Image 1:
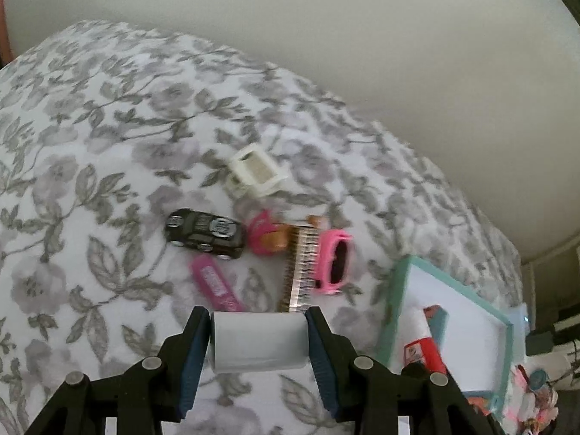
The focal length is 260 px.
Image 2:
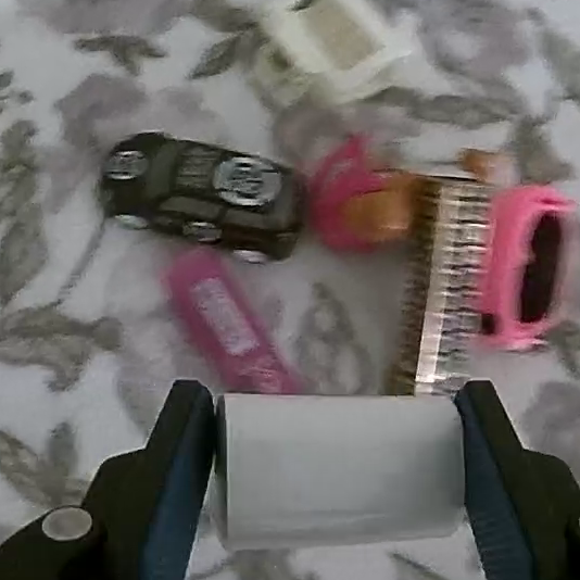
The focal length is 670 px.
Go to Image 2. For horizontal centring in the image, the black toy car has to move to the right.
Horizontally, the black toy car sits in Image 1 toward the left.
